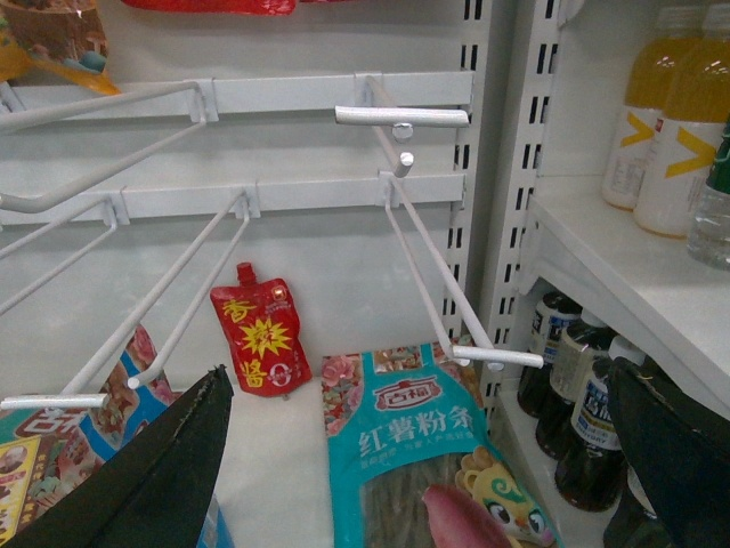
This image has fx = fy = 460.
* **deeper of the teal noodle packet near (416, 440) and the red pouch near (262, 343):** red pouch
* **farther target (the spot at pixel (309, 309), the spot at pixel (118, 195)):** spot at pixel (309, 309)
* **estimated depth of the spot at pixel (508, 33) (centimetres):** 45.9
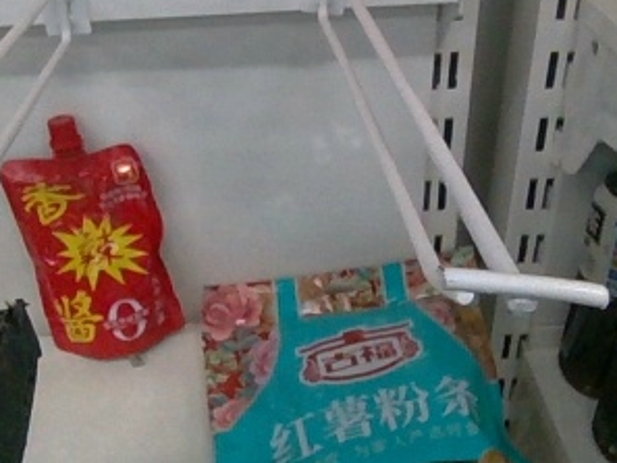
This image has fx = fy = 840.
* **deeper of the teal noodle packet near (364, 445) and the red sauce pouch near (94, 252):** red sauce pouch
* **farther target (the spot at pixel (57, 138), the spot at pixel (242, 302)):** spot at pixel (242, 302)
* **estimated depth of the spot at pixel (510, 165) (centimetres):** 60.1
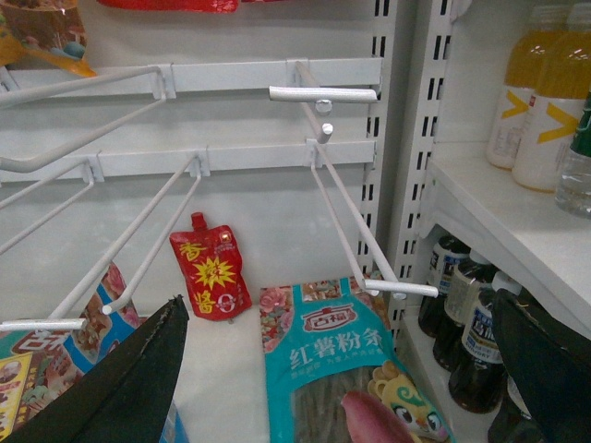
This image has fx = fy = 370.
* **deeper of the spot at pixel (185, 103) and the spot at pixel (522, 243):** spot at pixel (185, 103)
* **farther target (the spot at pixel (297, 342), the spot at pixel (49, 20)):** spot at pixel (297, 342)
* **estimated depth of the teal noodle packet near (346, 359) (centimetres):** 45.4
